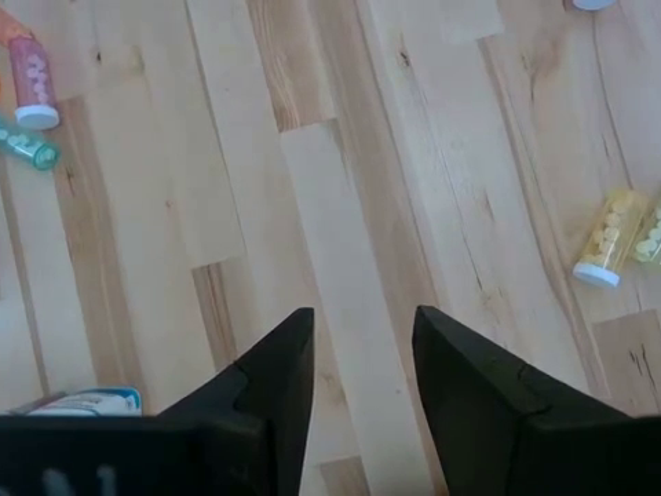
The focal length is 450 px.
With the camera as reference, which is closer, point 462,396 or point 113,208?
point 462,396

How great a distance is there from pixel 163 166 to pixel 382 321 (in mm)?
198

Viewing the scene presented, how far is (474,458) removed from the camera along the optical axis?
0.238ft

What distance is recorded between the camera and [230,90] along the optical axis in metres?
0.330

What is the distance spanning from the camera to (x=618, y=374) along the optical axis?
0.995ft

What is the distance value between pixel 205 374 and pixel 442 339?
0.889 ft

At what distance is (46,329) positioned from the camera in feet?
1.077

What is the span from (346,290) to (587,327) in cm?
16.7

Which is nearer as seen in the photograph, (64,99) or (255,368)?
(255,368)

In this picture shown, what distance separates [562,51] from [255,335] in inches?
11.73

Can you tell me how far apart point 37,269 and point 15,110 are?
0.411 ft

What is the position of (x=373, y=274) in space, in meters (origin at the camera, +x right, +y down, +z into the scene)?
(0.031, 0.019, 0.317)

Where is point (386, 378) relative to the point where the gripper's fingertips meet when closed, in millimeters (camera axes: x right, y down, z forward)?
(31, 72, 203)

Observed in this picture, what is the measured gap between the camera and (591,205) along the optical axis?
0.311 metres

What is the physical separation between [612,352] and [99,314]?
0.366 metres

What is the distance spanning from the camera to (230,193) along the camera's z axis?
0.326m

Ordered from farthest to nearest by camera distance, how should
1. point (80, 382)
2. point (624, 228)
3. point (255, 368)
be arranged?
point (80, 382) → point (624, 228) → point (255, 368)

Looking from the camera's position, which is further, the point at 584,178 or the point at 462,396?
the point at 584,178

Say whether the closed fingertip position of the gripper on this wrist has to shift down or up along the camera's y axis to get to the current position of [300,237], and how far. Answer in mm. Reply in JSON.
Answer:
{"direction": "up", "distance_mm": 27}

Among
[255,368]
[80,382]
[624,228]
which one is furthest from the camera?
[80,382]

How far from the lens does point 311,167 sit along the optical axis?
1.060 feet

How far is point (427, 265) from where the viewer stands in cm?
31.5

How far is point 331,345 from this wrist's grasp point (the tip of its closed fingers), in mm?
212

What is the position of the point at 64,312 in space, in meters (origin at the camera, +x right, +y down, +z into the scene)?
(-0.201, 0.048, 0.328)

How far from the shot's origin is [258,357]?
76 mm

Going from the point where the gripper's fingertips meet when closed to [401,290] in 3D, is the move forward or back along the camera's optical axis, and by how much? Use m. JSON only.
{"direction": "forward", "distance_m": 0.206}

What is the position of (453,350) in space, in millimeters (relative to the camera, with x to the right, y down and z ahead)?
(22, 18, 79)
